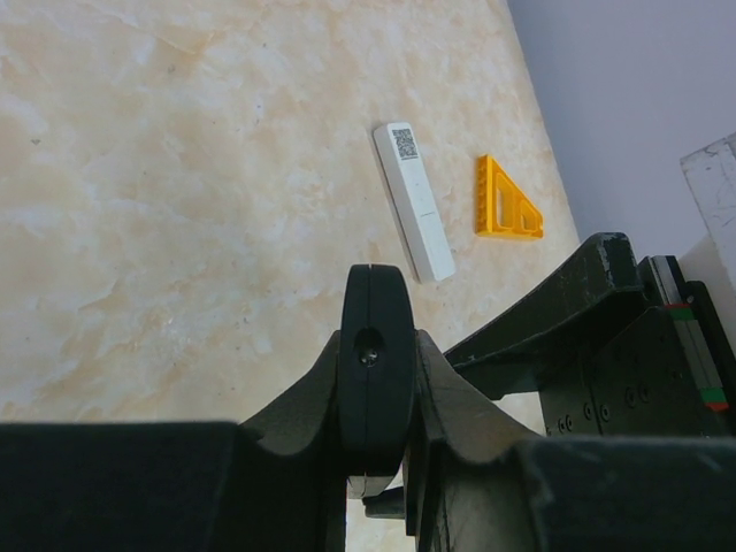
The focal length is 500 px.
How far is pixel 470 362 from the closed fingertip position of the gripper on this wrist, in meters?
0.047

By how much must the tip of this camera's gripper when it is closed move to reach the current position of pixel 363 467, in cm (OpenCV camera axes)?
(-0.6, 1.6, -5.7)

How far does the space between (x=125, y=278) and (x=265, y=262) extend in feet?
0.309

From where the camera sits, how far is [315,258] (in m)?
0.389

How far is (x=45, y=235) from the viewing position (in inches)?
10.50

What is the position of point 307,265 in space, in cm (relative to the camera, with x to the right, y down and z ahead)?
(-4.6, -0.8, 38.2)

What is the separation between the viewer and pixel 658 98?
0.660 meters

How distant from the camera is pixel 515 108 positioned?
2.194 ft

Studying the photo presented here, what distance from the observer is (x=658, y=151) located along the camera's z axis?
679 millimetres

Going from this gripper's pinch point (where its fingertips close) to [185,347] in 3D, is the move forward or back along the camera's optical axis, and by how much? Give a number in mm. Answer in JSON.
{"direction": "forward", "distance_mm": 158}

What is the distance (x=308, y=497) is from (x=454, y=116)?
54.6 centimetres

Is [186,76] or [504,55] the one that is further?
[504,55]

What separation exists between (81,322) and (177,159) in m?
0.118

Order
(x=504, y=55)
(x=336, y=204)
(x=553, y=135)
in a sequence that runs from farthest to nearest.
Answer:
(x=553, y=135), (x=504, y=55), (x=336, y=204)

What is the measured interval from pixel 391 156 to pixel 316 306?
15.8 cm

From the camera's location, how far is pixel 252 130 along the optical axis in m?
0.368

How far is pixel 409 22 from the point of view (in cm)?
53.0

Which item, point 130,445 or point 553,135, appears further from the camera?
point 553,135

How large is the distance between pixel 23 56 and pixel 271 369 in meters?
0.232

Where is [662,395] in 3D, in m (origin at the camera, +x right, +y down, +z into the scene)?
(0.082, 0.033, 0.134)

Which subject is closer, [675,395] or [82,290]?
[675,395]

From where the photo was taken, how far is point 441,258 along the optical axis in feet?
1.520

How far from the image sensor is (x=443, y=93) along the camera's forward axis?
1.810 ft

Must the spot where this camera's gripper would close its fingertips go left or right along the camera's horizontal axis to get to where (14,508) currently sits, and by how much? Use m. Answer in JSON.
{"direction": "left", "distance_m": 0.027}

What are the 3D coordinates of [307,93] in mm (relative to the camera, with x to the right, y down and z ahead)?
(-50, -151, 412)

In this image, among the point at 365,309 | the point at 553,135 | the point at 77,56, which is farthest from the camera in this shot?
the point at 553,135

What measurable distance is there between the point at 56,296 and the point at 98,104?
11.6 cm
